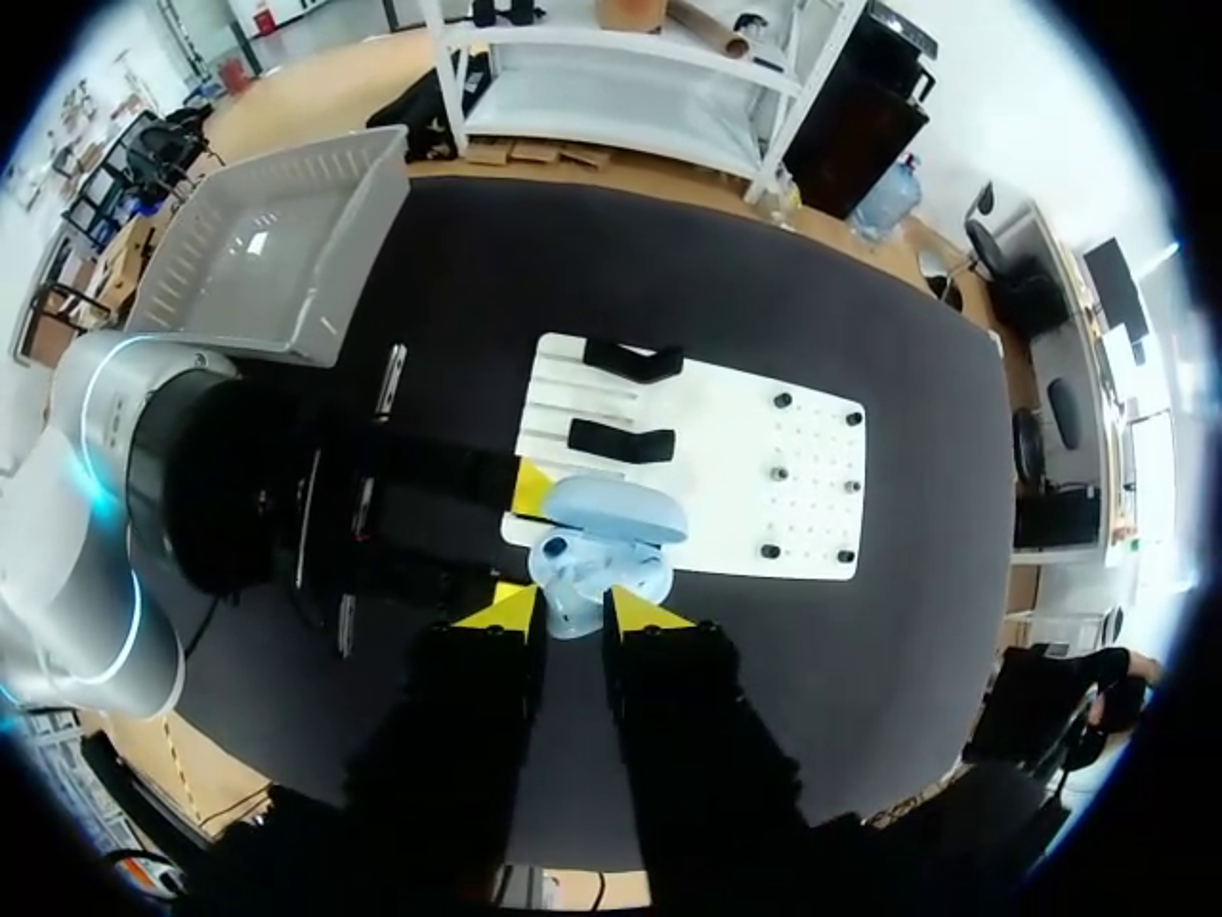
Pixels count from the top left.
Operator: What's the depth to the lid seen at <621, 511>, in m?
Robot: ~0.124 meters
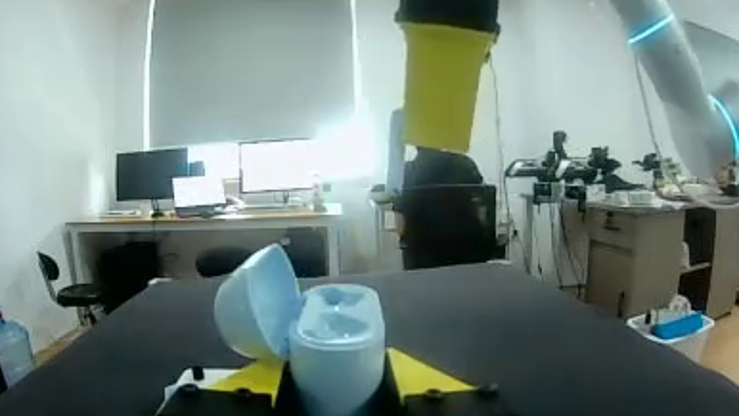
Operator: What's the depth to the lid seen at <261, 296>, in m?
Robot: ~0.107 meters
